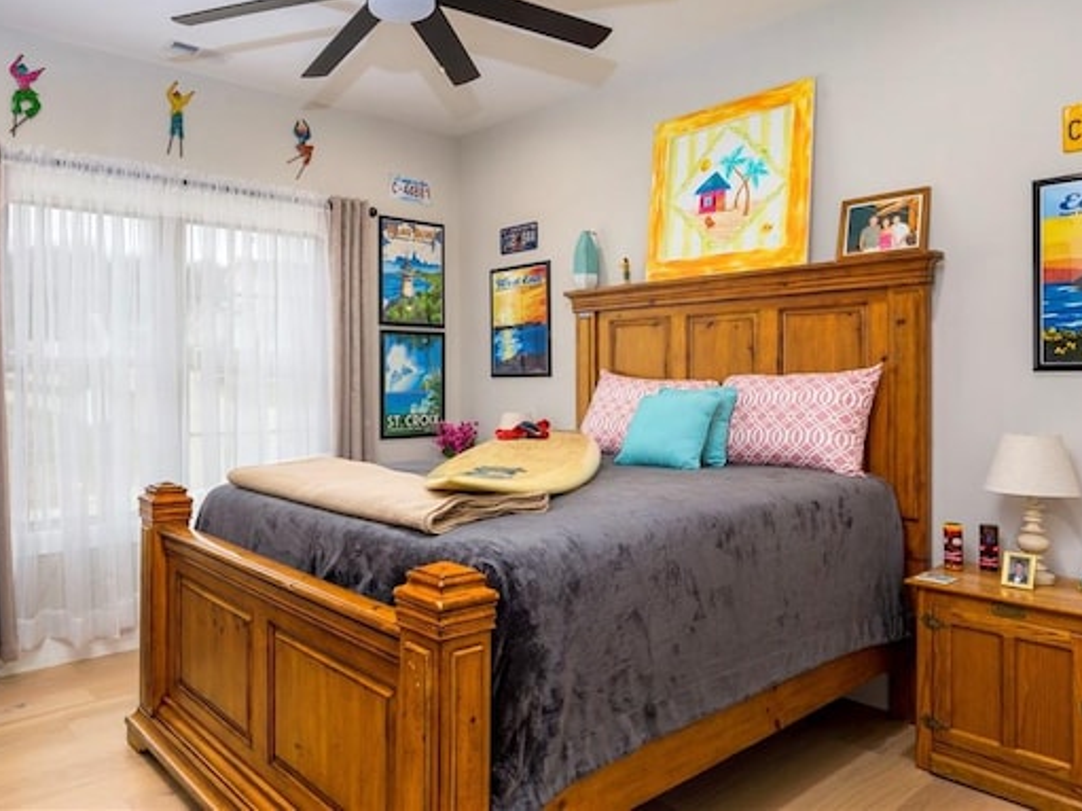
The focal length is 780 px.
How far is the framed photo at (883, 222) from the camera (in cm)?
298.4
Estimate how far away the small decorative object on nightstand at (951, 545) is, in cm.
265.4
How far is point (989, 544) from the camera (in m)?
2.592
